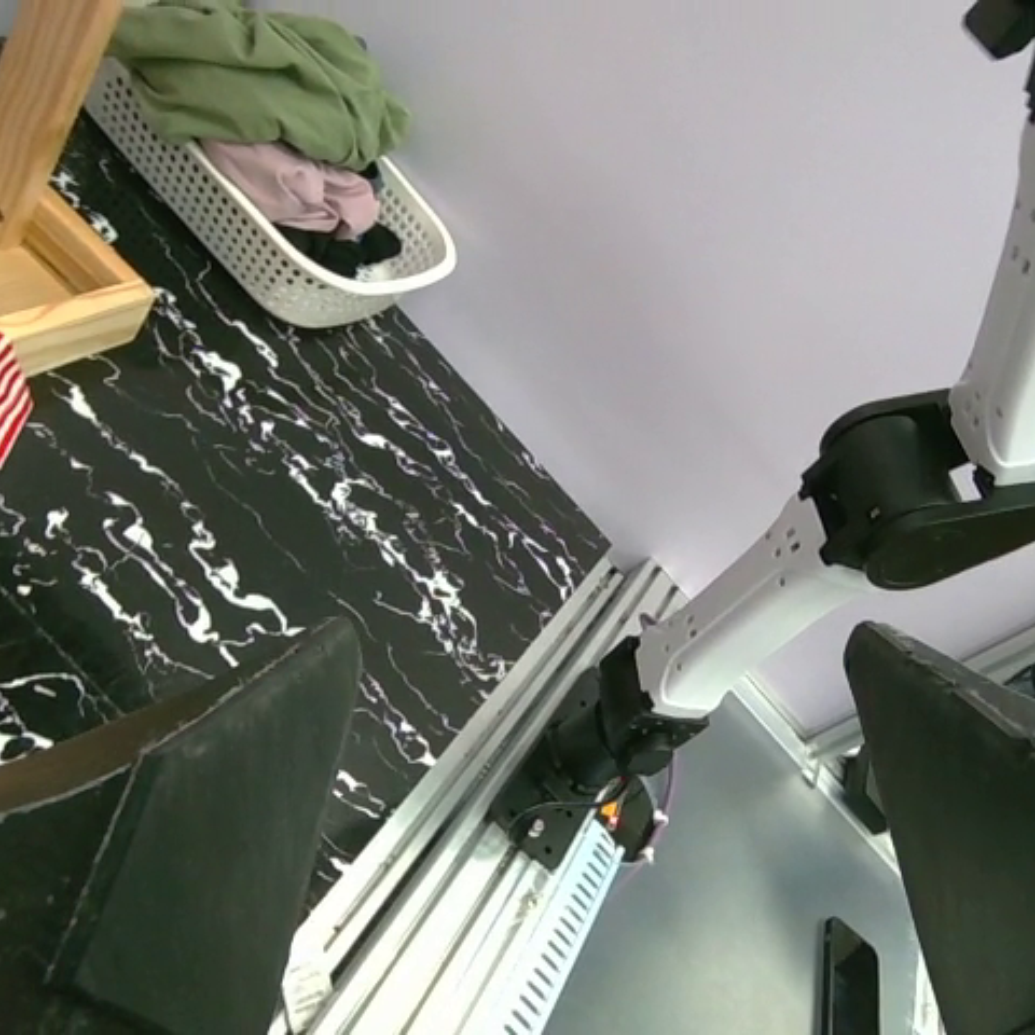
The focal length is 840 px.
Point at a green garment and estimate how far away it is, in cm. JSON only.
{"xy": [231, 74], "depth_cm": 64.6}
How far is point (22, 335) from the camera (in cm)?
52.2
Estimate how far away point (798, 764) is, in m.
0.953
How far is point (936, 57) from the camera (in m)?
0.682
